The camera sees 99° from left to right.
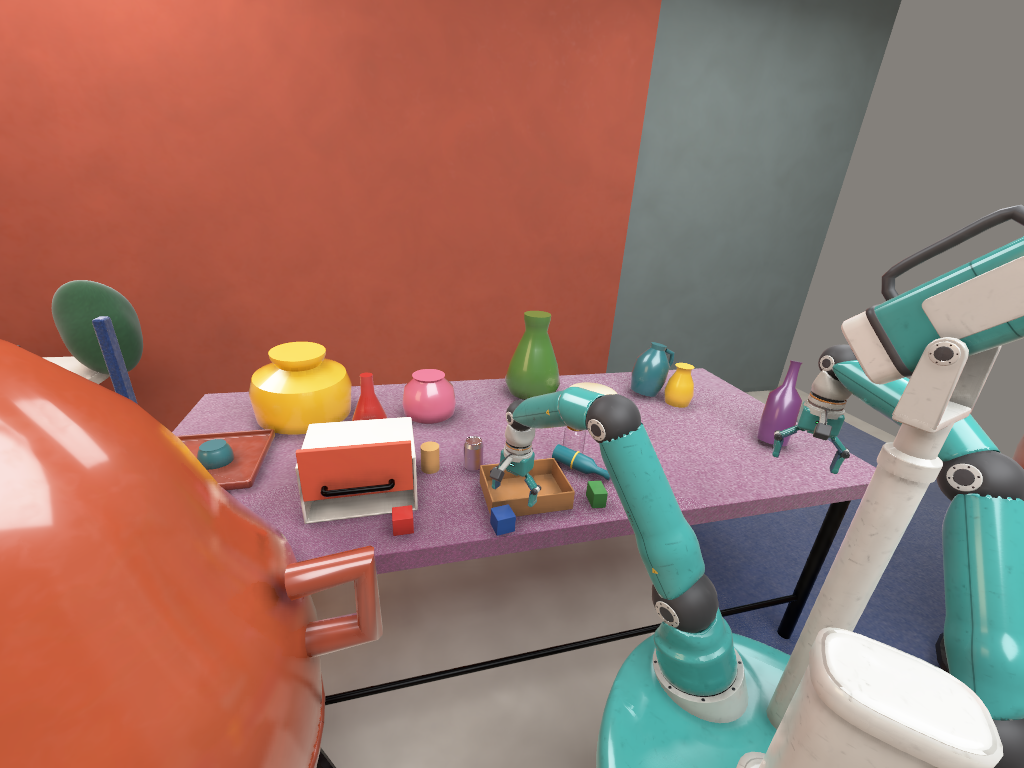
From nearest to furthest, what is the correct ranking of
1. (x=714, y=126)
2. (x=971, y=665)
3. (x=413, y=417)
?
(x=971, y=665) → (x=413, y=417) → (x=714, y=126)

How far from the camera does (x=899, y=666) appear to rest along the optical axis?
44.0 cm

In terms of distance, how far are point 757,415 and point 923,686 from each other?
154.8cm

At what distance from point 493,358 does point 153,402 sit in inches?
88.04

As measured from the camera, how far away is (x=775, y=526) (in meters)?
2.424

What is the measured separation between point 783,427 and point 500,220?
2119mm

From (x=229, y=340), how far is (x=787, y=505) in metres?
3.075

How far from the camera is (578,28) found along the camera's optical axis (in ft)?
8.531

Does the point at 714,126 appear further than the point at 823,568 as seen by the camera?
Yes

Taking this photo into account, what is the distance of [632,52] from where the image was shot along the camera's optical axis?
8.936 feet

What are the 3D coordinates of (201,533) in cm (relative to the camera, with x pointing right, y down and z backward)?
(-45.8, 22.1, -64.9)

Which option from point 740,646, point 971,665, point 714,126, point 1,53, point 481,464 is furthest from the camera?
point 714,126

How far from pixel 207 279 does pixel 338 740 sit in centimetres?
249.2

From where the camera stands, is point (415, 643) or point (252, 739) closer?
point (252, 739)

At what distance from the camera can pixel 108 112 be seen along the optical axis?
87.65 inches

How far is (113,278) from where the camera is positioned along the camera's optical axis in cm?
250.8

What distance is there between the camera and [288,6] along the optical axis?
224.0 cm

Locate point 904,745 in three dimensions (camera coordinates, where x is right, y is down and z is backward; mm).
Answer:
(351, 323, -393)

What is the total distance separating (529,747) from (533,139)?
3032 mm

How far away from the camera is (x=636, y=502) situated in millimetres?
733

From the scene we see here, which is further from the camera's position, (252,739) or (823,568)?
(823,568)

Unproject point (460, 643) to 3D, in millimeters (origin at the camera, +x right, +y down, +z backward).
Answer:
(-200, 1007, -1707)

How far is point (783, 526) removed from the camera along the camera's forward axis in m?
2.427
